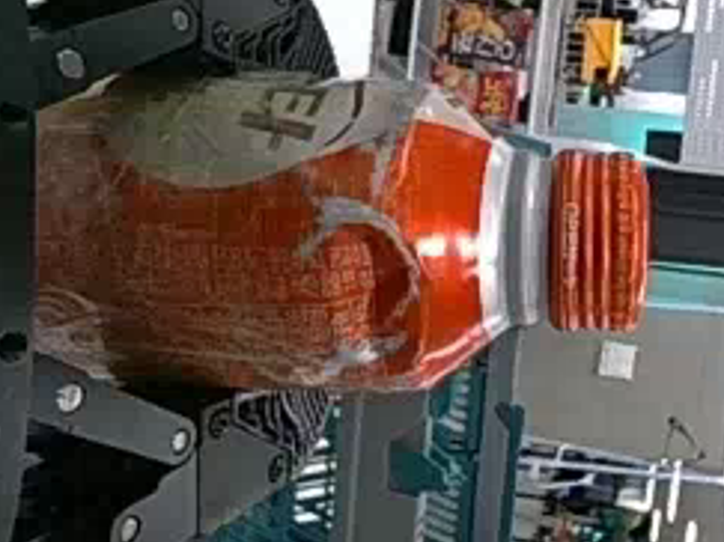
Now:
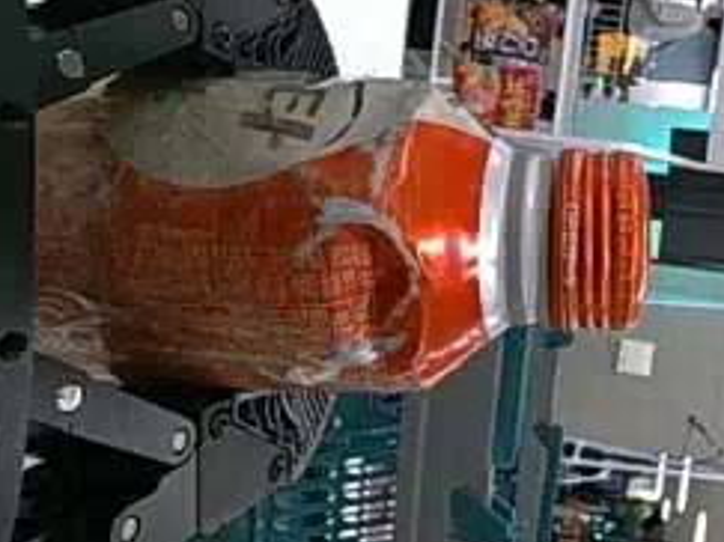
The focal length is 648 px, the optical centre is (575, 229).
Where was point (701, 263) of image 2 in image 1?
[682, 264]
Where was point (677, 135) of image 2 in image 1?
[652, 137]
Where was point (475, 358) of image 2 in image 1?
hidden
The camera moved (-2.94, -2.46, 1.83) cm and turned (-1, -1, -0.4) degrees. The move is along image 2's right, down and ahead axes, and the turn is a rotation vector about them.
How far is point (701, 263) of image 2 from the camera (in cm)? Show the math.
Same point in image 1: (682, 264)
Lens distortion: small
Without the rotation = (682, 264) rotated by (1, 1, 0.4) degrees = (693, 254)
Disparity in y = 254 - 263 = -9 px, too small to triangulate
Depth by eye: about 167.5 cm
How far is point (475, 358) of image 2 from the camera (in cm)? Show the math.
Same point in image 1: hidden, so can't triangulate
Depth by eye: about 31.1 cm
